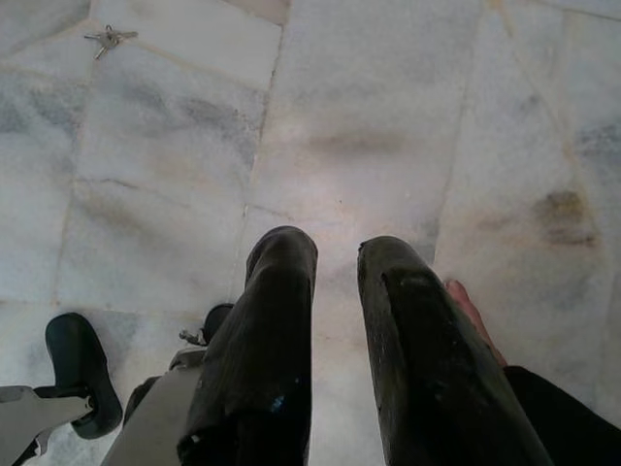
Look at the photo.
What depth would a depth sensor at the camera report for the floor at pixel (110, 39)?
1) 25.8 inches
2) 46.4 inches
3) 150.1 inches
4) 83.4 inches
1)
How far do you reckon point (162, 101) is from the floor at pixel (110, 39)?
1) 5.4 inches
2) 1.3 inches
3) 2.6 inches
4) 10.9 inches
1)
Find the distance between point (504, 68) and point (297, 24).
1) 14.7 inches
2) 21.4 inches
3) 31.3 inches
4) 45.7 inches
1)
